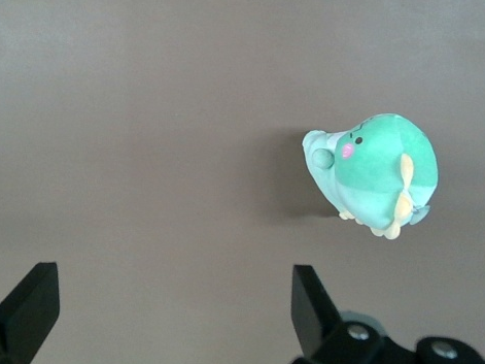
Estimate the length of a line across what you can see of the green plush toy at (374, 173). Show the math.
True size ~ 12.6 cm
Endpoints: (362, 123), (390, 238)
Size in the image = sqrt((390 - 362)**2 + (238 - 123)**2) = 118 px
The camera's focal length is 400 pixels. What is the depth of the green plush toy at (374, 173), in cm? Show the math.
Depth = focal length * true size / size in the image = 400 * 12.6 / 118 = 42.7 cm
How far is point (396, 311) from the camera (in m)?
0.60
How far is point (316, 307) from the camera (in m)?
0.12
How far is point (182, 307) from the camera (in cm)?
60.7
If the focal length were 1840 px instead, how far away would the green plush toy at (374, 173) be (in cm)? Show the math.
Depth = focal length * true size / size in the image = 1840 * 12.6 / 118 = 196.5 cm
